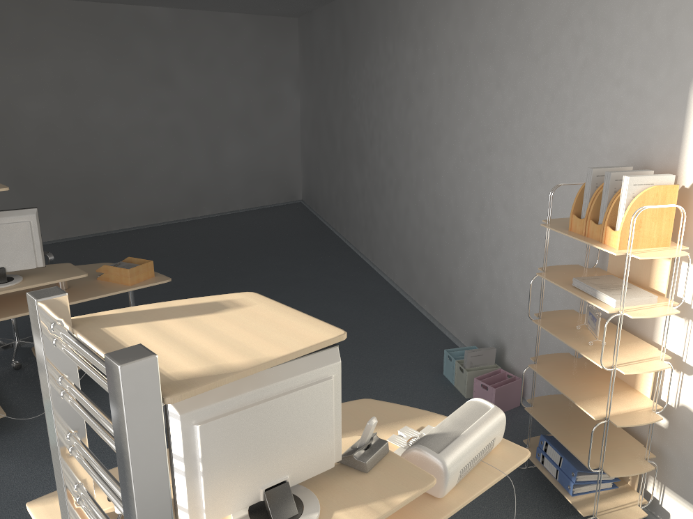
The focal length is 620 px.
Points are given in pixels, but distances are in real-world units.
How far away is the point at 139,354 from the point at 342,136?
697 centimetres

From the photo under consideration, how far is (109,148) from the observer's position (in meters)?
8.33

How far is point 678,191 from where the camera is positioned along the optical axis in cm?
250

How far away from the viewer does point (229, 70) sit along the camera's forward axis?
9300mm

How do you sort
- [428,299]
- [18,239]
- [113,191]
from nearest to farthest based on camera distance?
1. [18,239]
2. [428,299]
3. [113,191]

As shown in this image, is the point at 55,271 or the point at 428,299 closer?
the point at 55,271

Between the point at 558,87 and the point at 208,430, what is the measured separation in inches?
111

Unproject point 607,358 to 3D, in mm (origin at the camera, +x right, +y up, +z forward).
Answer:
(1137, -431, 2689)

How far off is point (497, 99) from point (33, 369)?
12.6 ft

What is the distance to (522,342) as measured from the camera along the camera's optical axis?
403cm

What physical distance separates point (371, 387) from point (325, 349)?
8.49 feet

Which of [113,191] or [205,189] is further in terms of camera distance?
[205,189]

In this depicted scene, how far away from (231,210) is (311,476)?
27.4 ft

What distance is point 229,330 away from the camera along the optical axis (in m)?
1.48

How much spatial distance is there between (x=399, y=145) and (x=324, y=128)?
3.07m

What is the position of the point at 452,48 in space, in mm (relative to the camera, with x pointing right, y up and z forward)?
(801, 1601, 4682)

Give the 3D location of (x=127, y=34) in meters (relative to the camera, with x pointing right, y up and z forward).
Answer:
(-2.90, 2.98, 8.18)

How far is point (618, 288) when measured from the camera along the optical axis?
8.89 feet

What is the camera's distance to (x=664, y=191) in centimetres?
249

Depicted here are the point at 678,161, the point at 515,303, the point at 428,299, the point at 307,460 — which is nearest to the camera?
the point at 307,460

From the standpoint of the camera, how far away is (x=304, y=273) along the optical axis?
6.78 m

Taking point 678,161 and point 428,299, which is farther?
point 428,299

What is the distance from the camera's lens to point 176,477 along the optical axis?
156 centimetres
